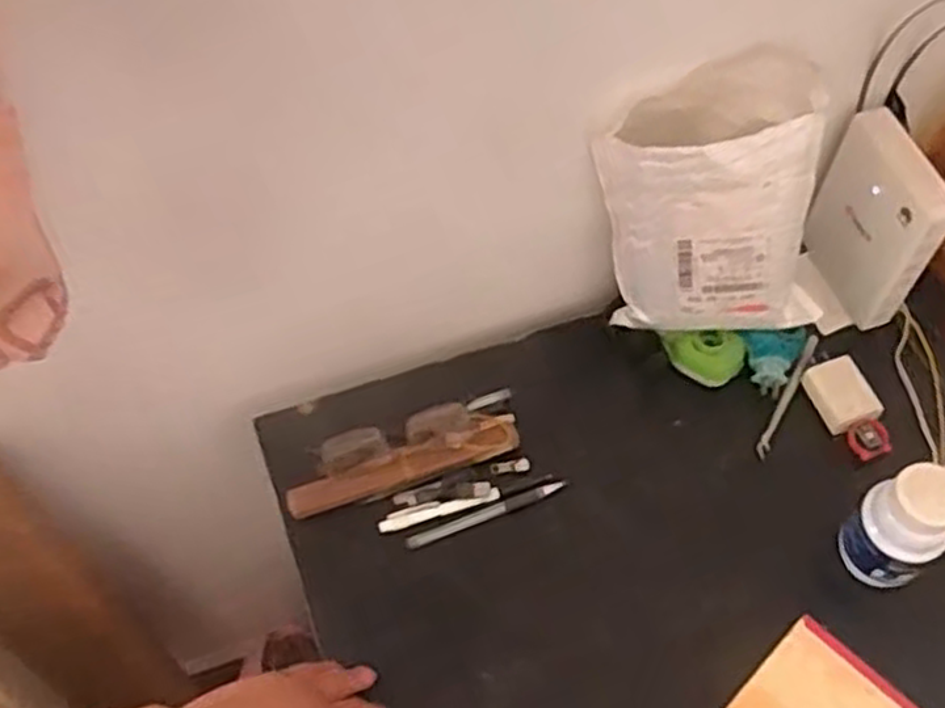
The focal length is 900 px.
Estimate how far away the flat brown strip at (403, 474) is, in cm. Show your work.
Edges: (286, 508), (516, 428)
Physical size ≈ 19.9 cm
Apparent size = sqrt((516 - 286)^2 + (508 - 428)^2) = 244 px
Distance = focal length * physical size / apparent size = 900 * 19.9 / 244 = 73.4 cm
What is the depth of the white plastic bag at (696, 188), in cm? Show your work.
Edges: (750, 47), (750, 328)
Physical size ≈ 22.3 cm
Apparent size = 328 - 47 = 281 px
Distance = focal length * physical size / apparent size = 900 * 22.3 / 281 = 71.4 cm
